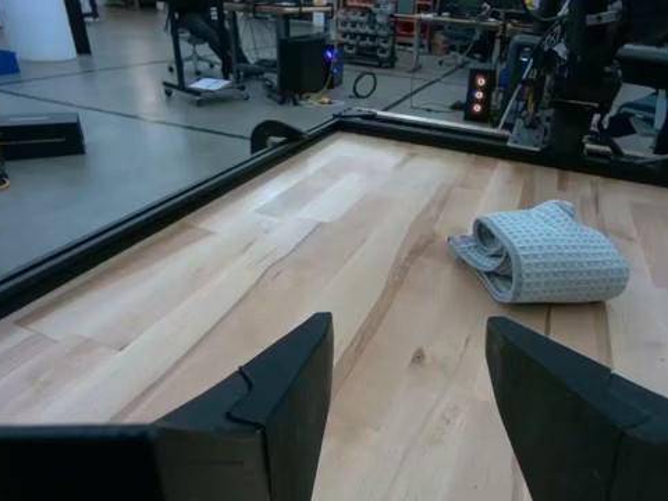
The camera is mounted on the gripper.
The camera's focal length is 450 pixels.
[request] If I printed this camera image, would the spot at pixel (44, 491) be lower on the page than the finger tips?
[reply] Yes.
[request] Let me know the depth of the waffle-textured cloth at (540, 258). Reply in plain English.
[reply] The distance from the camera to the waffle-textured cloth is 345 mm.
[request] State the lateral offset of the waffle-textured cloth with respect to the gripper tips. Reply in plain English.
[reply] With respect to the gripper tips, the lateral displacement of the waffle-textured cloth is 120 mm to the right.
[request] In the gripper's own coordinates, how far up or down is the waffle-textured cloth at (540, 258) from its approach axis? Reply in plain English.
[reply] The gripper's vertical error to the waffle-textured cloth at (540, 258), expressed in its own frame, is 64 mm down.
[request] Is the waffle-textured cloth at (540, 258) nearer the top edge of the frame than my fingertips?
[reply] Yes.
